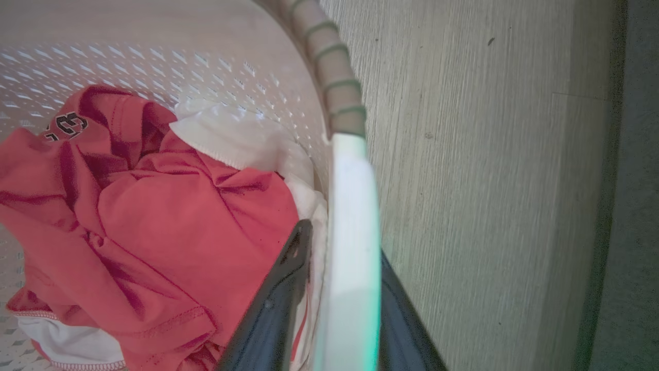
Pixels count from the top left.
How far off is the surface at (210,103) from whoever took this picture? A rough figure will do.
Approximately 15 centimeters.
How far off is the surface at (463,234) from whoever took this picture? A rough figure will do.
Approximately 21 centimeters.
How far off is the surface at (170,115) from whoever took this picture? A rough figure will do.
Approximately 16 centimeters.
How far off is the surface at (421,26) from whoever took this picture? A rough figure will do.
Approximately 20 centimeters.
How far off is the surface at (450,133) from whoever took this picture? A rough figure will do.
Approximately 20 centimeters.
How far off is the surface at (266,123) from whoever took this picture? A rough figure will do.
Approximately 15 centimeters.
